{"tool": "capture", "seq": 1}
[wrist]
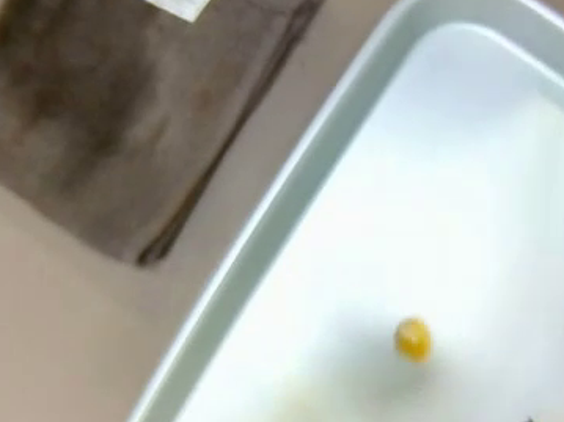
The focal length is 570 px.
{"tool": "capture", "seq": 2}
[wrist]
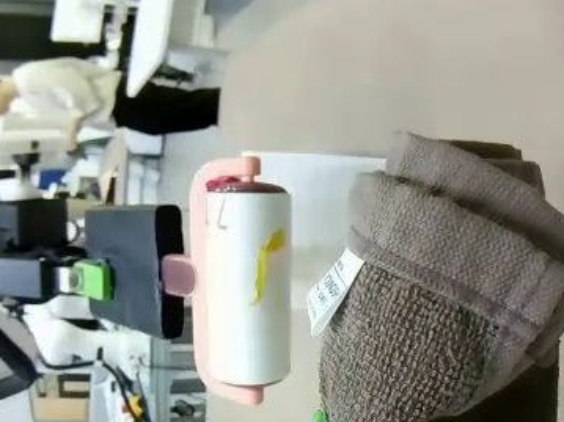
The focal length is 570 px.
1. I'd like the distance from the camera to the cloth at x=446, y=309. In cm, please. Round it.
11 centimetres.
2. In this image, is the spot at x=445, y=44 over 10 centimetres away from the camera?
Yes.
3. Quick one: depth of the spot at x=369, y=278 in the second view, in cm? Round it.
12 centimetres.
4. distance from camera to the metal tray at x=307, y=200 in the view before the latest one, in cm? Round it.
27 centimetres.
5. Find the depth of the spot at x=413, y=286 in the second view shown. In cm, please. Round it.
11 centimetres.
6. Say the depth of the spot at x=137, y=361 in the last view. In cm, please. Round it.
197 centimetres.
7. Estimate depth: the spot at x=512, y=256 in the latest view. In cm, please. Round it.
11 centimetres.
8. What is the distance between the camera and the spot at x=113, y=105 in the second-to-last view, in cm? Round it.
28 centimetres.
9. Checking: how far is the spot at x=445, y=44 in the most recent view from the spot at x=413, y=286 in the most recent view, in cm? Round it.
26 centimetres.
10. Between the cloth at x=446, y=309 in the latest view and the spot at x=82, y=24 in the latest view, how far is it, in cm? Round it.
458 centimetres.
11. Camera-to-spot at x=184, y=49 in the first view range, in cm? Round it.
28 centimetres.
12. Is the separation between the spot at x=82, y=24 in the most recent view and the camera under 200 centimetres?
No.
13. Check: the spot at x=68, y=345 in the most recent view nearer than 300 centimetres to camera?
Yes.
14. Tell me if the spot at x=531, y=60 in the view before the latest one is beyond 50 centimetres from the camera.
No.
